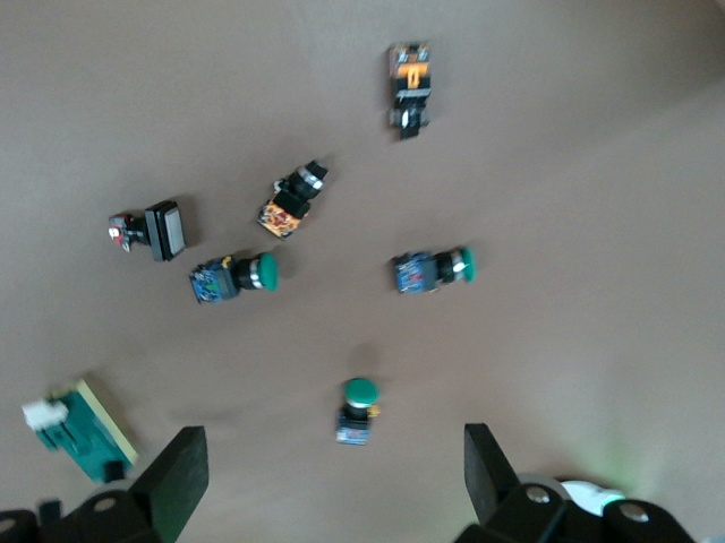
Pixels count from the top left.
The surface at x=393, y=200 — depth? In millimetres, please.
Around 434 mm.
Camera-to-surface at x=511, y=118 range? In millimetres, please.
It's 412 mm away.
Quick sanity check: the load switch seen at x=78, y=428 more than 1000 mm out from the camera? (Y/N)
N.
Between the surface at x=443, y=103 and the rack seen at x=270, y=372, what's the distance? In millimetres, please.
I can't spot any rack.
